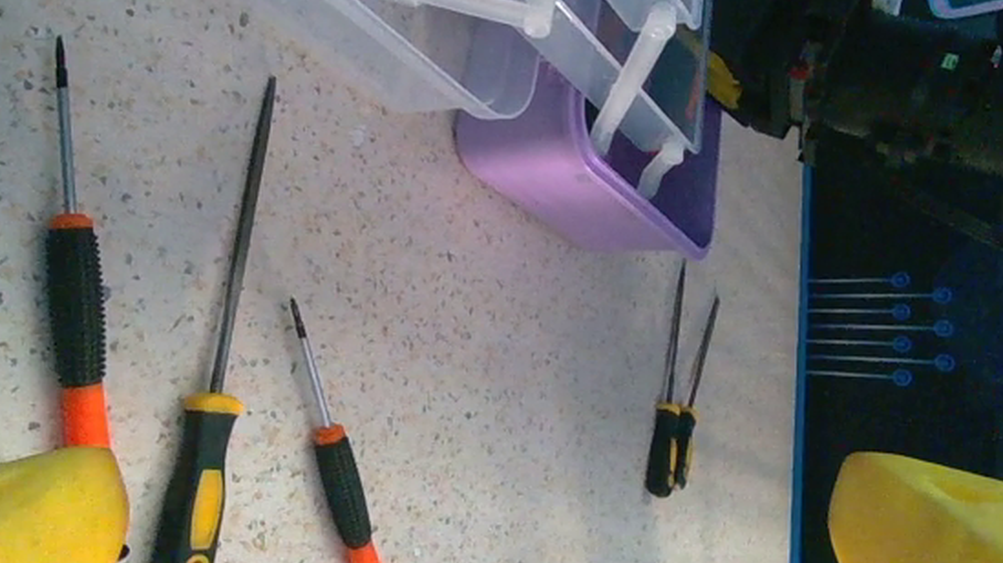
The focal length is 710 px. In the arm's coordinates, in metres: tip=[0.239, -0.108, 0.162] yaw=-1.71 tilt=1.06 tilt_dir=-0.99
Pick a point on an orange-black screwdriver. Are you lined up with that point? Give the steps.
Orange-black screwdriver: at (348, 512)
Going straight down, the gripper lands at: (15, 406)
Gap right in the image ≈ 0.110 m
Gap up in the image ≈ -0.045 m
Image right, in the arm's axes = (cos(yaw), sin(yaw)) = (cos(-1.71), sin(-1.71)) = (-0.139, -0.990)
Image up, in the arm's axes = (-sin(yaw), cos(yaw)) = (0.990, -0.139)
Move = gap right × image right + gap up × image up = 0.110 × (-0.139, -0.990) + (-0.045) × (0.990, -0.139) = (-0.060, -0.103) m
New position = tip + move = (0.239, -0.108) + (-0.060, -0.103) = (0.179, -0.211) m
Distance to move = √((-0.060)² + (-0.103)²) = 0.119 m
Lined up (within 0.02 m)? 0.119 ≥ 0.02, so no
